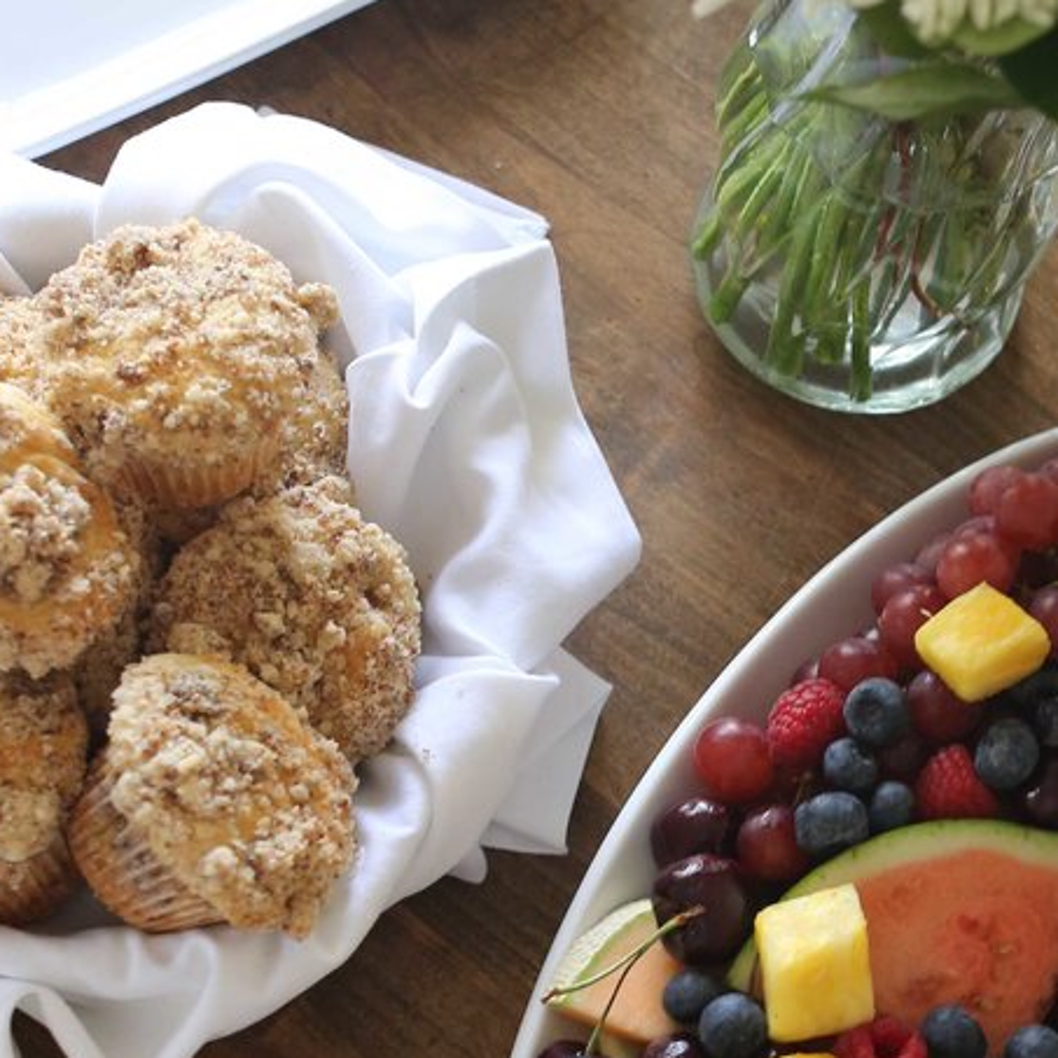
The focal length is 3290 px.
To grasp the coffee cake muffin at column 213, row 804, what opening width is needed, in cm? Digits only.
7.2
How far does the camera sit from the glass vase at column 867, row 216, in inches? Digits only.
36.2
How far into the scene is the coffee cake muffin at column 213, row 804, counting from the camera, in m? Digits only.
0.855
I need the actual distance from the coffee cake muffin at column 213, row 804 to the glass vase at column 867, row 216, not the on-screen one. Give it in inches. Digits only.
9.8
